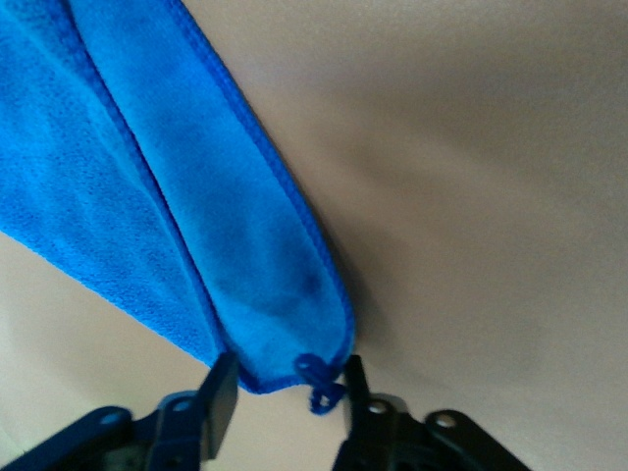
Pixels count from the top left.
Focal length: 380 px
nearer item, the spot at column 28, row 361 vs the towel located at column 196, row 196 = towel located at column 196, row 196
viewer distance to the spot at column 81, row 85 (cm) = 13.1
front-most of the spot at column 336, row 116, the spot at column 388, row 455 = spot at column 388, row 455
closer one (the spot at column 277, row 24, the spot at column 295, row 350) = spot at column 277, row 24
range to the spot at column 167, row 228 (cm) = 15.3
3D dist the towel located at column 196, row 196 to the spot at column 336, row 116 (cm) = 6.0
